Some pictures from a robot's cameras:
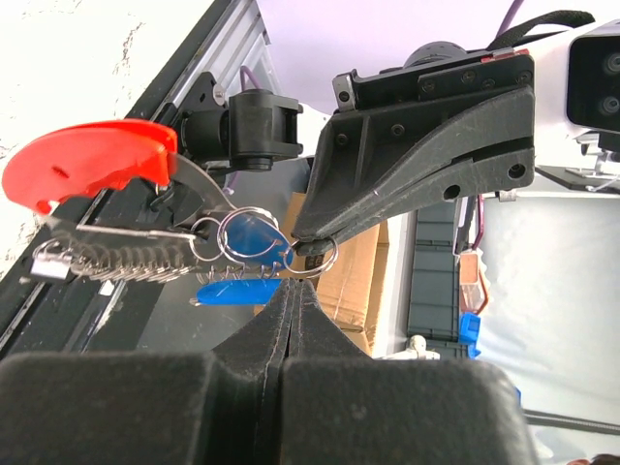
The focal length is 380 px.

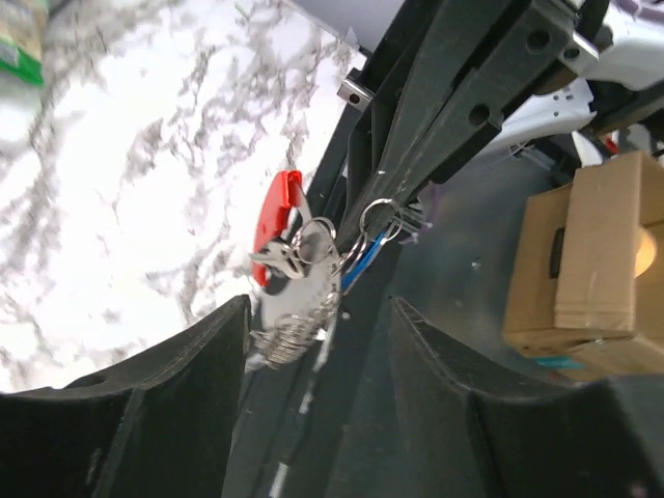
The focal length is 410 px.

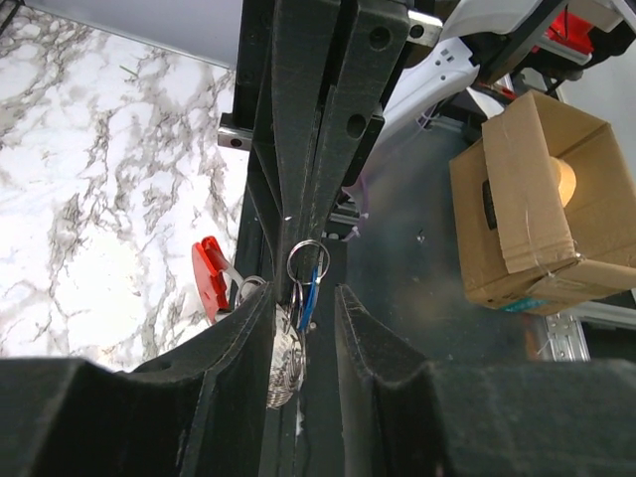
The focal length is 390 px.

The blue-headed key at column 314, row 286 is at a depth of 6.6 inches.
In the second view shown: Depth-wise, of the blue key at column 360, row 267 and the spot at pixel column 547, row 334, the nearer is the blue key at column 360, row 267.
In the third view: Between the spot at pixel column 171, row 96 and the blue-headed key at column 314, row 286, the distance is 21.7 inches.
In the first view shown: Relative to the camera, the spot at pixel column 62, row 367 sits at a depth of 1.3 inches.
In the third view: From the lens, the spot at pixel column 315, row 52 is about 5.6 inches away.
